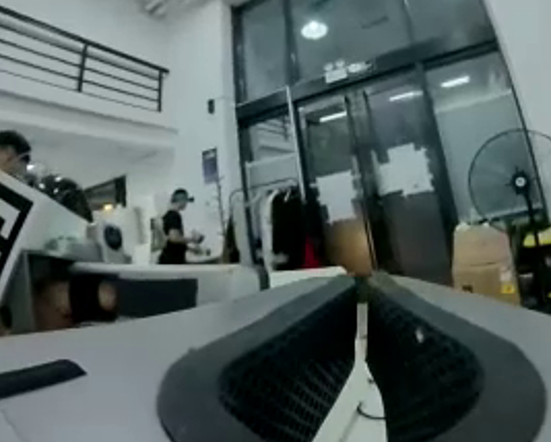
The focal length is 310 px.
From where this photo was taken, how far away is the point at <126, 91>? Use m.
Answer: 4.103 m.
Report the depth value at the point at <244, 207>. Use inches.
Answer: 162.1 in.
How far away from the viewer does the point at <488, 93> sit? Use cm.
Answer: 238.9 cm.
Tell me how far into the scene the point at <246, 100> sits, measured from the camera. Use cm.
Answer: 413.5 cm.
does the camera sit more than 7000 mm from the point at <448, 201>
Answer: No.
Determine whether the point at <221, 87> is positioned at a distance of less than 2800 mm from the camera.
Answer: No.
